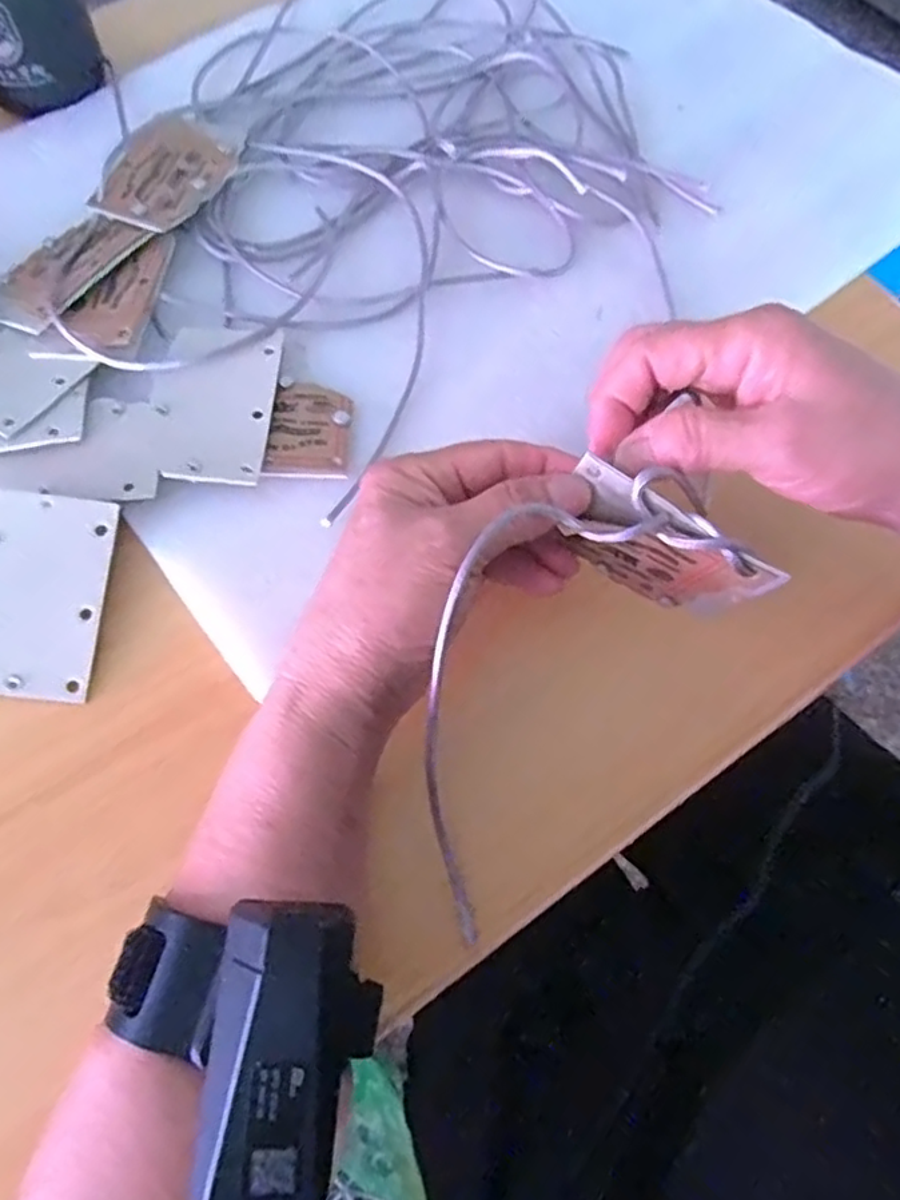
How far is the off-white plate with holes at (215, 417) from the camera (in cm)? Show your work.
Edges: (215, 328), (215, 483)
Real span ≈ 7.1 cm
Span in pixels = 483 - 328 = 155 px
Focal length ≈ 760 px
Depth = focal length * real span / span in pixels = 760 * 7.1 / 155 = 34.8 cm
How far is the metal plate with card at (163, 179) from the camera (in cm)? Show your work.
Edges: (202, 122), (131, 226)
Real span ≈ 6.5 cm
Span in pixels = sqrt((202 - 131)^2 + (226 - 122)^2) = 126 px
Depth = focal length * real span / span in pixels = 760 * 6.5 / 126 = 39.2 cm
